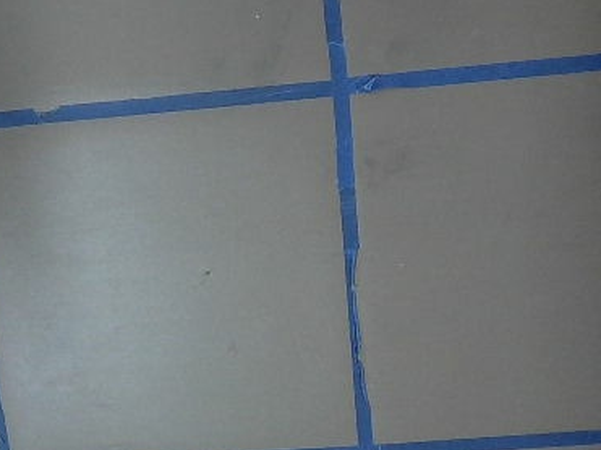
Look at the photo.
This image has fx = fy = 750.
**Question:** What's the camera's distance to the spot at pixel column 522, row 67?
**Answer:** around 44.8 centimetres

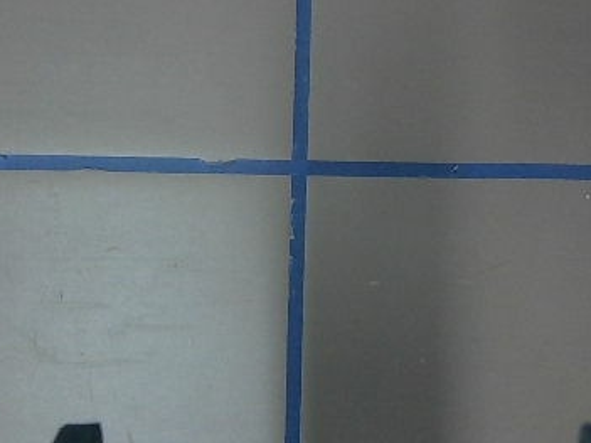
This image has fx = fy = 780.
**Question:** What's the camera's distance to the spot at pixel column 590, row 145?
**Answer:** around 51.0 centimetres

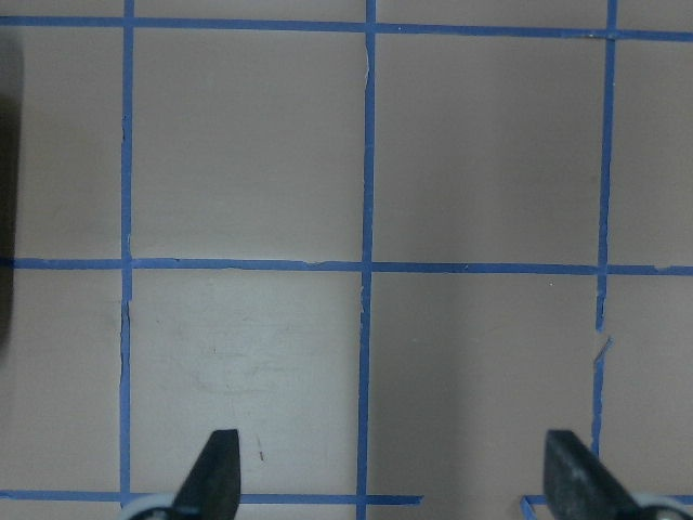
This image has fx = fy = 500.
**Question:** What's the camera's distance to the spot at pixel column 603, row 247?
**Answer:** around 51.1 centimetres

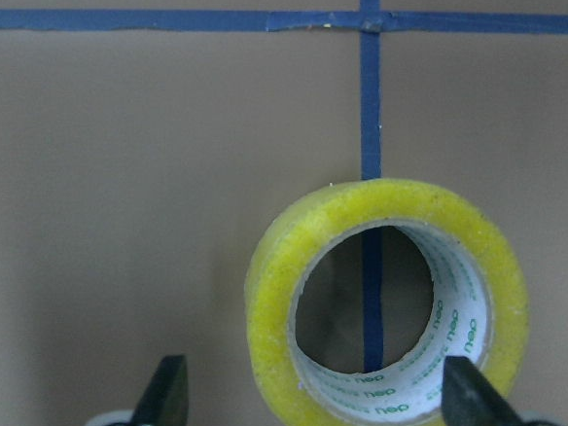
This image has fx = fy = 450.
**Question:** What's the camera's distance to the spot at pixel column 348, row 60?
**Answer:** around 21.1 centimetres

